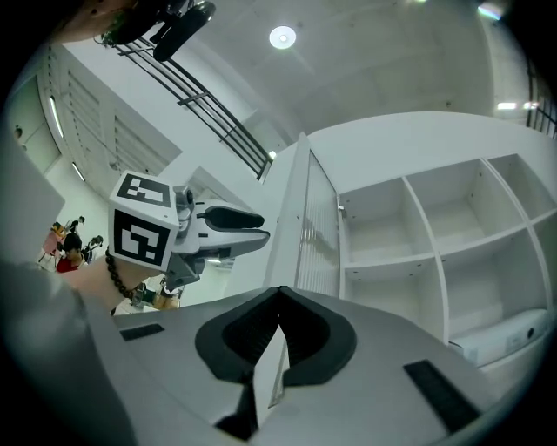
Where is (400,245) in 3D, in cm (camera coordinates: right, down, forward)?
(54.4, 11.1, 45.8)

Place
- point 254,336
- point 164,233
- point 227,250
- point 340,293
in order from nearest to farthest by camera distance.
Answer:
1. point 254,336
2. point 164,233
3. point 227,250
4. point 340,293

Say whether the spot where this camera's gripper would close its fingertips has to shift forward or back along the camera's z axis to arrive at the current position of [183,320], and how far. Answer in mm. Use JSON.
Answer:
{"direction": "back", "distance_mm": 62}

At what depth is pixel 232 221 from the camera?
0.655 ft

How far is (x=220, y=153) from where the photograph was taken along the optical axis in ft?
4.479

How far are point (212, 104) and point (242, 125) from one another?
62.8 cm

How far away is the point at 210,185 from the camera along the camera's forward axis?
4.385 feet

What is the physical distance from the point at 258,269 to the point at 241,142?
2050mm

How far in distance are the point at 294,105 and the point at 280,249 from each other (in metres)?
4.266

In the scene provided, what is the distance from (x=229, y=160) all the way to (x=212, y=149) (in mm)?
233

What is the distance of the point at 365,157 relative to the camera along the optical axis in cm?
89.0

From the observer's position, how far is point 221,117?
65.14 inches

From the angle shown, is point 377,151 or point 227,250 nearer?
point 227,250

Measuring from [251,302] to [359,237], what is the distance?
0.688 metres

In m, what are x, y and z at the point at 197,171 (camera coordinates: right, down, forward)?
(-0.831, -0.507, 1.185)

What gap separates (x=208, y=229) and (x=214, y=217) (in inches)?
1.42

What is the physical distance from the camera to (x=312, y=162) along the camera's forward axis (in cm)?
36.7

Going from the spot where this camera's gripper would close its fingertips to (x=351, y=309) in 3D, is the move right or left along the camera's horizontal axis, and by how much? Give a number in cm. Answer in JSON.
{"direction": "right", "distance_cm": 4.7}

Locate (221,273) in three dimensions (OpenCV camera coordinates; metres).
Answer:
(-2.462, 2.300, 5.166)

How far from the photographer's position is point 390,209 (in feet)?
1.717

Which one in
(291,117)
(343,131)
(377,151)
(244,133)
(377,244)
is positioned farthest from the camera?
(291,117)

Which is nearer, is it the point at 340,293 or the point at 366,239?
the point at 340,293

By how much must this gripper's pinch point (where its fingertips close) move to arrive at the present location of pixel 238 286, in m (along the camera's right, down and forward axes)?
(-0.333, 0.496, 0.899)

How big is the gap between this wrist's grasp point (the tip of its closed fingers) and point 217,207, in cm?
13.2

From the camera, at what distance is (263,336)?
0.073 meters

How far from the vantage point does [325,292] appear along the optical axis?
27.5 cm

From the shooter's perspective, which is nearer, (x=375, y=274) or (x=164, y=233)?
(x=164, y=233)
